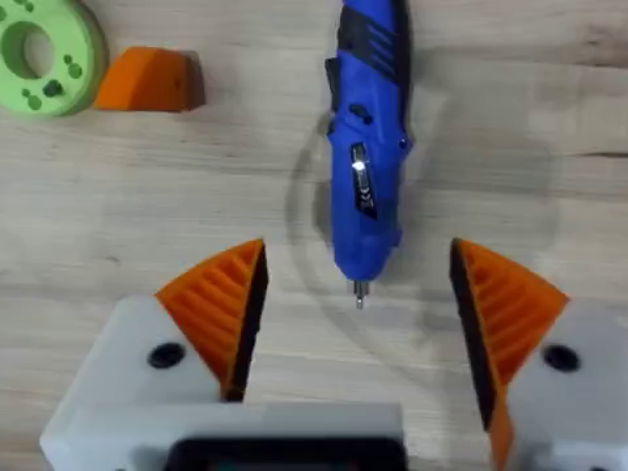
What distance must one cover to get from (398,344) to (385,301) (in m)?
0.038

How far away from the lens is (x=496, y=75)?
12.59 inches

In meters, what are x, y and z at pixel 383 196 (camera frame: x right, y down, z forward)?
(0.046, -0.025, 0.311)

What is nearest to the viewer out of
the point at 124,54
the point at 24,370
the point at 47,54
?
the point at 124,54

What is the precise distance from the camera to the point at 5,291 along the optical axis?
0.414m

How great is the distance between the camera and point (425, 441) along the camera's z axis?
0.397 m

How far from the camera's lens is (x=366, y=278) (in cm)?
33.0

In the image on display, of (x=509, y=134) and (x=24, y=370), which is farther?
(x=24, y=370)

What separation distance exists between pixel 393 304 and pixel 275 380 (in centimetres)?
11.8

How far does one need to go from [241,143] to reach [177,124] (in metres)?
0.049

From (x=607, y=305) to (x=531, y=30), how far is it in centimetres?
20.9

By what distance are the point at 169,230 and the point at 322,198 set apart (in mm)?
123

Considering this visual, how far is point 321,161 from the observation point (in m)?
0.352

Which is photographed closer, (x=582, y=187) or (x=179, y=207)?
(x=582, y=187)

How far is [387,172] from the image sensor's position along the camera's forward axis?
31.0cm

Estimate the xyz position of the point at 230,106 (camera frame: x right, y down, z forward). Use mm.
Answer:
(-60, -94, 351)

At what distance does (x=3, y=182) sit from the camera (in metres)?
0.391

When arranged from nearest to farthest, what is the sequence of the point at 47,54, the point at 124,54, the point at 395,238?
the point at 124,54
the point at 395,238
the point at 47,54

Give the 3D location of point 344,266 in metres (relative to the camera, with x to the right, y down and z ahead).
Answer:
(0.021, 0.021, 0.328)

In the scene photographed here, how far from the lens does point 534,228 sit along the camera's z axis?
1.119ft

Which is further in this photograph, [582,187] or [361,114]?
[582,187]

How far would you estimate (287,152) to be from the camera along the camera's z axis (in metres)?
0.354

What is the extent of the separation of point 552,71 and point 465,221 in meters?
0.119
